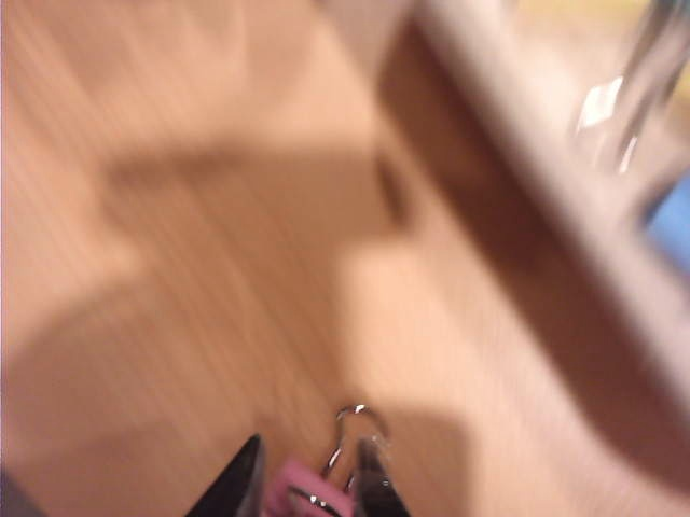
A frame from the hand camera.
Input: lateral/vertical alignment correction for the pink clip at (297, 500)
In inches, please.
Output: 0.2 inches left and 1.4 inches down
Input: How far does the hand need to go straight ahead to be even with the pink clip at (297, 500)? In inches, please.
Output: about 0.4 inches
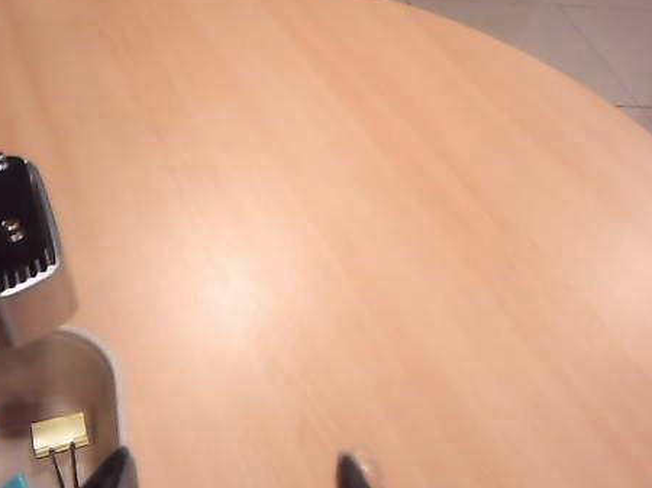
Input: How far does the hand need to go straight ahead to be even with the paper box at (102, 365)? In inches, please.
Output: about 7.0 inches
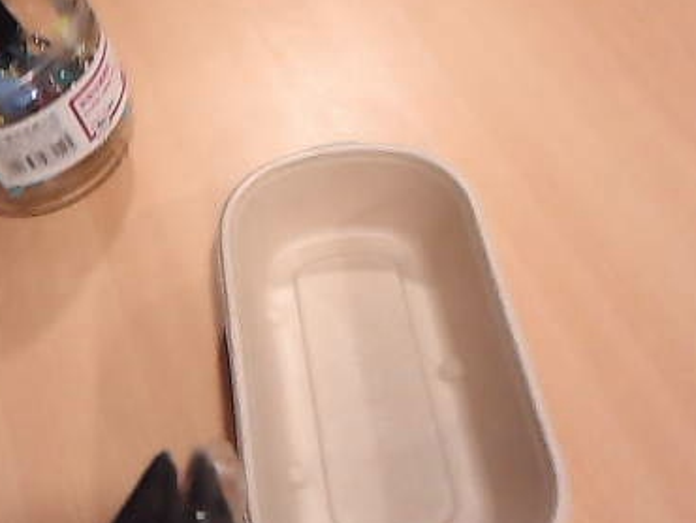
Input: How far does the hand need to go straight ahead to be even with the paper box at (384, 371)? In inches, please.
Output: about 8.3 inches
